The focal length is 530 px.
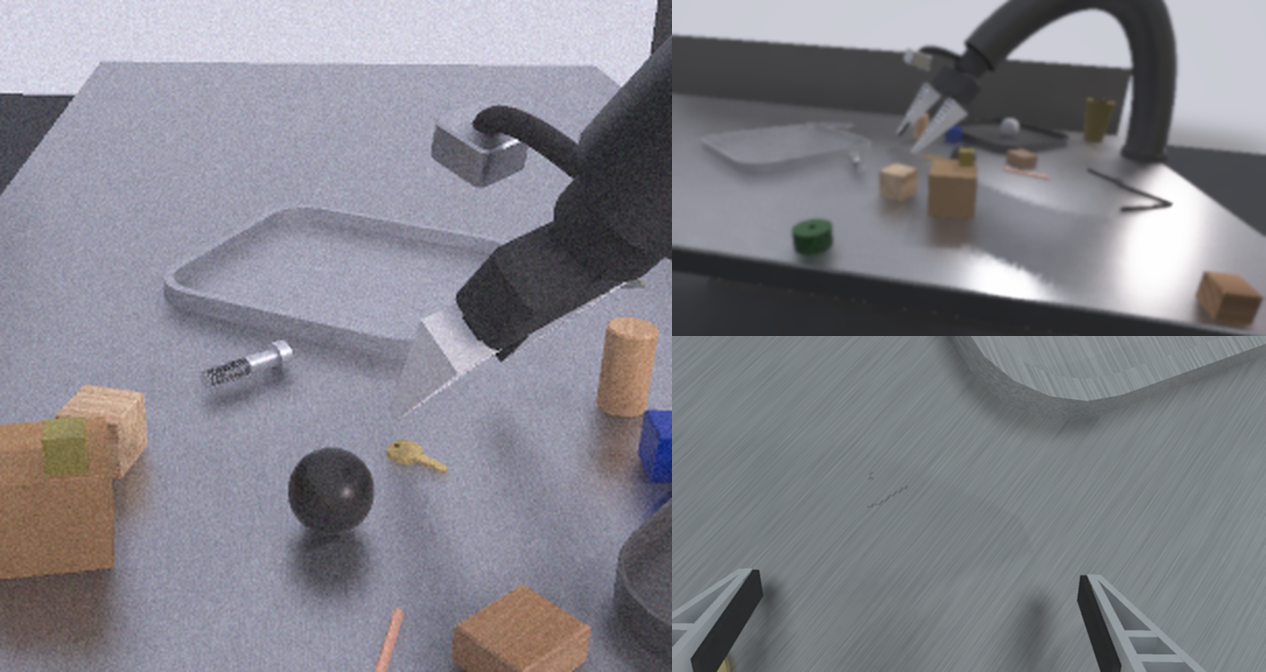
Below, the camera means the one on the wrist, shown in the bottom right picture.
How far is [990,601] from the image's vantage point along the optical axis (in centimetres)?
15.5

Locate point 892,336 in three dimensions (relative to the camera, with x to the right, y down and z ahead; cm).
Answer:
(-2.4, -5.4, 17.2)

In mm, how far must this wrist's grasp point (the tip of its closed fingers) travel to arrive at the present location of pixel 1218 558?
96

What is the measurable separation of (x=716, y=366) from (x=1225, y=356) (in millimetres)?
158

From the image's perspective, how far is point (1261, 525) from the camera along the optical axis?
174 mm

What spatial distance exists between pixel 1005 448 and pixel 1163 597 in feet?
0.218

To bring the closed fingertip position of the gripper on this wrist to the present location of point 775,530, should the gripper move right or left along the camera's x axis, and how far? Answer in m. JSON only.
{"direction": "left", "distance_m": 0.042}

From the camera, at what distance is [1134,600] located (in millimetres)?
161

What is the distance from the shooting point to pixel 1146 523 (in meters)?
0.168

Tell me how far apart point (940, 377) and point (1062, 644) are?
3.56 inches

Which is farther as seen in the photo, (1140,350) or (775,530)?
(1140,350)

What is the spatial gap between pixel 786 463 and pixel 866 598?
0.046 m

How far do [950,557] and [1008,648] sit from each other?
0.031 meters

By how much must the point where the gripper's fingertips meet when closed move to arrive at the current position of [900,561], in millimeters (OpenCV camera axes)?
(-7, -4, 17)

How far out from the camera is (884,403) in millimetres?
165

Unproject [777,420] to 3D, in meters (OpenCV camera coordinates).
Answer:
(-0.057, -0.025, 0.159)

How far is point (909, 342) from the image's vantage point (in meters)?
0.172

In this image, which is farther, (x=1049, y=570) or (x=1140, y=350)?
(x=1140, y=350)

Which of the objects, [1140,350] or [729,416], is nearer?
[729,416]

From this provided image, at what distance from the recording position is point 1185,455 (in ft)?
0.578

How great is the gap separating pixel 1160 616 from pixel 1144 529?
0.026m

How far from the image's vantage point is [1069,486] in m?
0.167

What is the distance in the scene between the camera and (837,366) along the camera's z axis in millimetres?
166

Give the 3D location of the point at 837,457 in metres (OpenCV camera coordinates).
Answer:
(-0.039, -0.014, 0.159)
